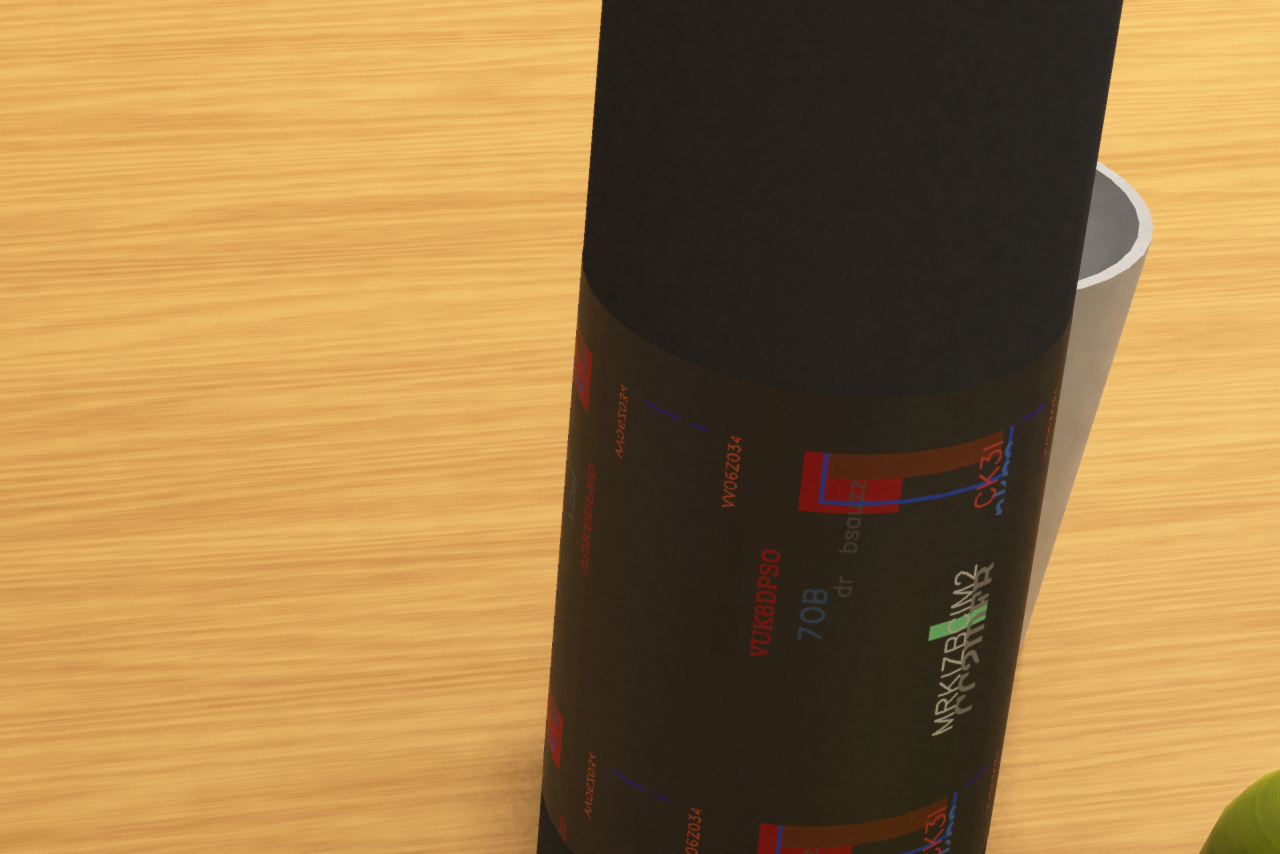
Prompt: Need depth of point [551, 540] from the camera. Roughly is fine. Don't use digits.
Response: Eighty centimetres

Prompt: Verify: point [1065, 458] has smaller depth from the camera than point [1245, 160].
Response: Yes

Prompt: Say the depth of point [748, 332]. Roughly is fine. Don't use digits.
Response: Fifty-five centimetres

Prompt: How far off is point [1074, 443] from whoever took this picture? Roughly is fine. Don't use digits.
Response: Seventy-three centimetres

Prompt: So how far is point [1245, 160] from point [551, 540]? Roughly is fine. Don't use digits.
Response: Thirty-two centimetres

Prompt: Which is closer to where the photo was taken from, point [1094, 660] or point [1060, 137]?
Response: Point [1060, 137]

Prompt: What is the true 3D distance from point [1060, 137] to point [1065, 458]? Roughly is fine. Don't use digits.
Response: Twenty centimetres

